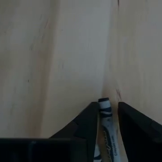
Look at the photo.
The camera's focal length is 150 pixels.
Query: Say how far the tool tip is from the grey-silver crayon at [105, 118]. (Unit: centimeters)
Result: Distance is 1.5 centimeters.
